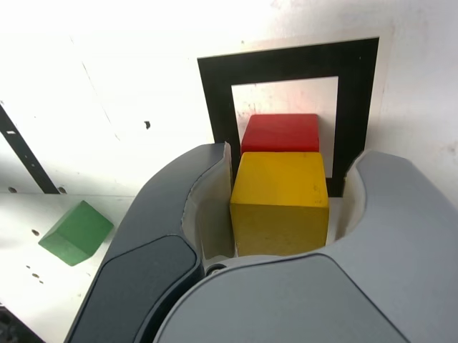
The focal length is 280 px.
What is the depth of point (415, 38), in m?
0.14
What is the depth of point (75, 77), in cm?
19.0
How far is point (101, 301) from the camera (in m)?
0.06
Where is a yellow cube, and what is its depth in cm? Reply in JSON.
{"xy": [280, 196], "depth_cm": 11.2}
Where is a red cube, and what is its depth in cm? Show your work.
Position in the image: (280, 133)
Edge pixels: (244, 133), (318, 132)
Apparent span = √((318 − 244)² + (133 − 132)²) = 74 px
Actual span ≈ 4.0 cm
Depth = focal length × actual span / apparent span = 280 × 4.0 / 74 = 15.1 cm
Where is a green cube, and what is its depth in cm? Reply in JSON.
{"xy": [76, 231], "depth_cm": 25.1}
